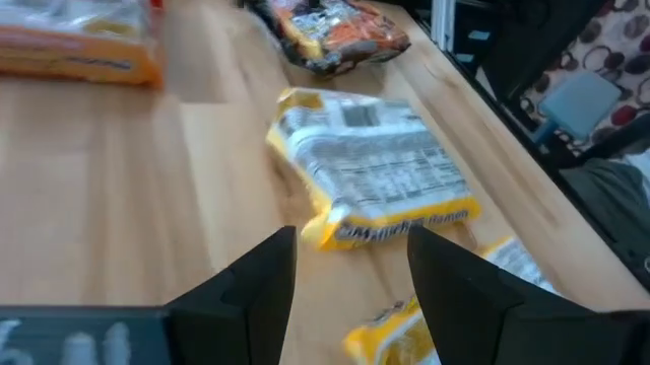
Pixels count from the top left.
[request] Scanning the photo from top to bottom, which of the yellow noodle packet at x=362, y=150 or the dark Maruchan noodle packet at x=335, y=34 would you reach first?
[reply] the dark Maruchan noodle packet
[request] Which of the dark Maruchan noodle packet at x=335, y=34 or the yellow noodle packet at x=362, y=150 survives longer if the picture is cropped downward from its top?
[reply] the yellow noodle packet
